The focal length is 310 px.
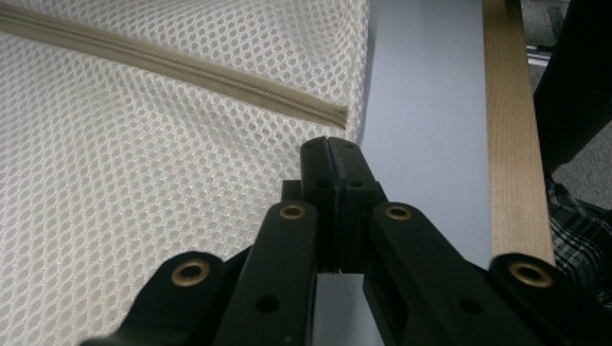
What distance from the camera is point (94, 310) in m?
0.096

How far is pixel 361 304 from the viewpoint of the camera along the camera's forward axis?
0.090 metres

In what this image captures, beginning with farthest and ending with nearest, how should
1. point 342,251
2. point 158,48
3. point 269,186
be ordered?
point 158,48, point 269,186, point 342,251

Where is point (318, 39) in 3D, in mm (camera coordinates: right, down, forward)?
(6, -62, 144)

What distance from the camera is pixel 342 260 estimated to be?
0.266 feet

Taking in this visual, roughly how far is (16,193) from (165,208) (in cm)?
5.6

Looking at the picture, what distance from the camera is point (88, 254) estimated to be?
104 mm

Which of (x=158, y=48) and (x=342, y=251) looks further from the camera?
(x=158, y=48)

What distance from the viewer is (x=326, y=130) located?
120 millimetres

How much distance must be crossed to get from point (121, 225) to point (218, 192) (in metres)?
0.035

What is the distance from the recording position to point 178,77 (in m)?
0.136

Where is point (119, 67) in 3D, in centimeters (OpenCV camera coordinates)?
(-8.2, -4.7, 13.6)

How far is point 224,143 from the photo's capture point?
122mm

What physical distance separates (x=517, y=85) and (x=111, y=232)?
19.8cm

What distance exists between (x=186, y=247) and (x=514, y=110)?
0.162 m

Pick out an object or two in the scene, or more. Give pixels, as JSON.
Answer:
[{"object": "mesh hem", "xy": [355, 103]}]

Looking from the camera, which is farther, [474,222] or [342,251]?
[474,222]

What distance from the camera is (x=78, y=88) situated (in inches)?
5.27
